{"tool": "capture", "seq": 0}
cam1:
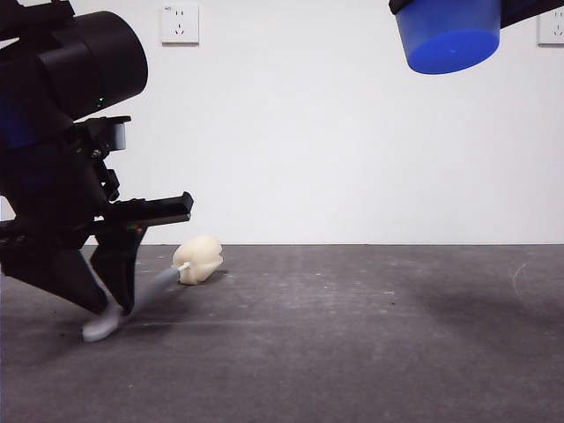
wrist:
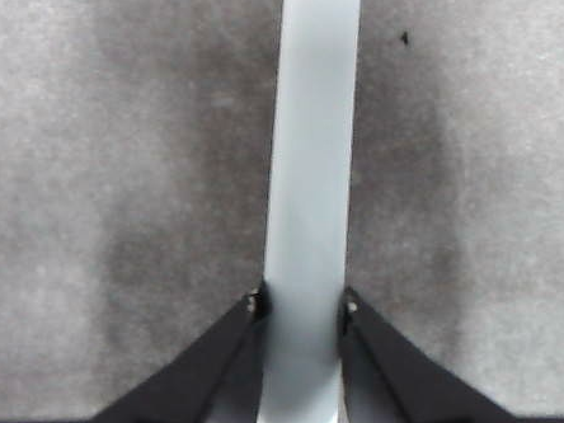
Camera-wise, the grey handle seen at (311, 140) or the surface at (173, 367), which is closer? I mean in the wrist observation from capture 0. the surface at (173, 367)
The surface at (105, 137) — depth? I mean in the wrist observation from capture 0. around 0.153m
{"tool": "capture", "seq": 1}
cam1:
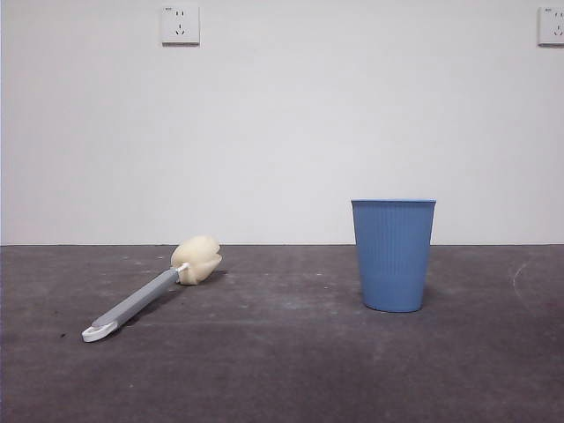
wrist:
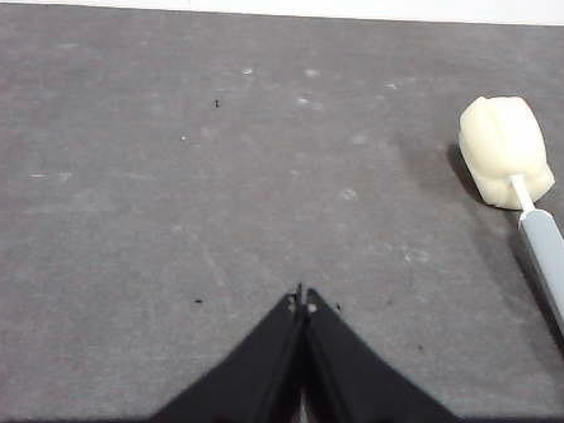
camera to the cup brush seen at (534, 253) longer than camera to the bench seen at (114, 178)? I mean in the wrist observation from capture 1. no
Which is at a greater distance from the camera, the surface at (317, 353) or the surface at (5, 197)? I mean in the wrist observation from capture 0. the surface at (5, 197)
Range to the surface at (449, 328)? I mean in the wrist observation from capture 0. around 0.152m
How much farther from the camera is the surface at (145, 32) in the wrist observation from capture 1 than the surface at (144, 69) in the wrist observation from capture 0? 0.474m
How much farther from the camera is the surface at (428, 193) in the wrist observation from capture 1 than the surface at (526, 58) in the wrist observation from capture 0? 0.227m
